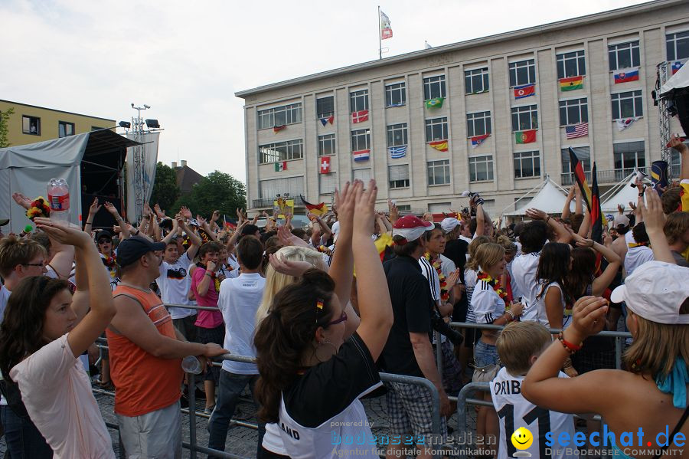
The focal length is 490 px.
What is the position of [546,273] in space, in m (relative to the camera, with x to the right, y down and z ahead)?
(1.73, 0.37, 4.18)

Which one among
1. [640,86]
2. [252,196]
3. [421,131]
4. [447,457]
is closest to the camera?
[447,457]

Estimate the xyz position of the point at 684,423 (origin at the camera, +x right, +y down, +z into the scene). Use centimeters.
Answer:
(119, 68, 172)

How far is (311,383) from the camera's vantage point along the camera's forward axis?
190 cm

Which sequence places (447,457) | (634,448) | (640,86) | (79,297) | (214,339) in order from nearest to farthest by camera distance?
(634,448)
(79,297)
(447,457)
(214,339)
(640,86)

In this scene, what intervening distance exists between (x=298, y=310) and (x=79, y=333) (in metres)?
1.31

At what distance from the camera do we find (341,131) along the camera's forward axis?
45469 millimetres

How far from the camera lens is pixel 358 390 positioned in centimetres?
187

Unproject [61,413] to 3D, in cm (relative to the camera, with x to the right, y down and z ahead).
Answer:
(-149, 97, 258)

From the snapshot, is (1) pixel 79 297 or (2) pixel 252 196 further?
(2) pixel 252 196

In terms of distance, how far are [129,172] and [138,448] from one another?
22.3 metres

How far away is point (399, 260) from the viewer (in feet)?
12.4

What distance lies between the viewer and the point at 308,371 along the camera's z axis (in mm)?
1980

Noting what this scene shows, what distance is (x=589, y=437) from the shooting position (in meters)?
2.80

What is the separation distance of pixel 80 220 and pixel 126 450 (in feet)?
33.3

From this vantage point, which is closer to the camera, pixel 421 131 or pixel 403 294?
pixel 403 294

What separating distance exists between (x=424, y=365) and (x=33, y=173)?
16.3m

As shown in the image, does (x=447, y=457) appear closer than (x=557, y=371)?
No

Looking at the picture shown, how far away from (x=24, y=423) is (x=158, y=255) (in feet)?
4.15

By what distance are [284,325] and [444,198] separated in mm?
40535

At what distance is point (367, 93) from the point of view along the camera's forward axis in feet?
146

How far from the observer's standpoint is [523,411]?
272 cm

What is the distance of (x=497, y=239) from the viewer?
7215 mm
